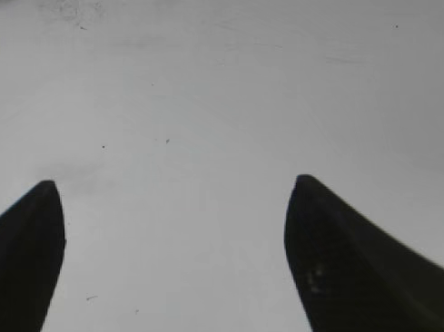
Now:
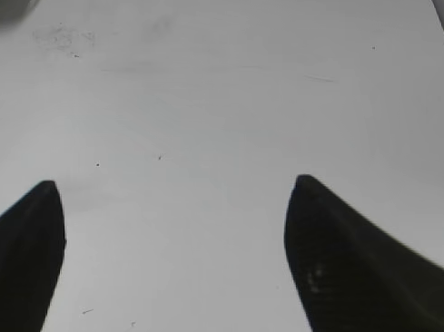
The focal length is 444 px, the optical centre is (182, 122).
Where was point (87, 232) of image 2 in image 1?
[92, 218]
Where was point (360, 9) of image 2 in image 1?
out of view
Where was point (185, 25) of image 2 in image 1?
out of view
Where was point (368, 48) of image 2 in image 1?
[389, 27]
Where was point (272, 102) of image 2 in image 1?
[286, 83]
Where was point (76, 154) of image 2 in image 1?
[81, 135]
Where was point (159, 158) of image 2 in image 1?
[166, 141]
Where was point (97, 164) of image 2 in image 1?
[103, 146]
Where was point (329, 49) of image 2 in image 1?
[348, 27]
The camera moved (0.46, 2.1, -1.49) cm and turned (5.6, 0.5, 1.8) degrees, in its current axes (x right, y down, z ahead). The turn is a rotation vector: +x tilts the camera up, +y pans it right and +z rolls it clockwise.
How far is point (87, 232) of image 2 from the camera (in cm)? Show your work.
In image 1: (92, 218)
Lens distortion: small
Corrected for the turn = (92, 218) rotated by (-5.6, -0.5, -1.8) degrees = (89, 268)
Parallax in y = 268 - 232 = 36 px
Pixels from centre = 268 - 122 = 146 px
Depth = (focal length × move down - pixels from centre × move ahead) / parallax = (444 × 2.1 - 146 × (-1.49)) / 36 = (932.4 - (-217.54)) / 36 = 1149.94 / 36 = 31.9 cm
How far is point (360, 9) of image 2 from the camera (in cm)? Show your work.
In image 1: out of view, so can't triangulate
Depth ≈ 52.9 cm
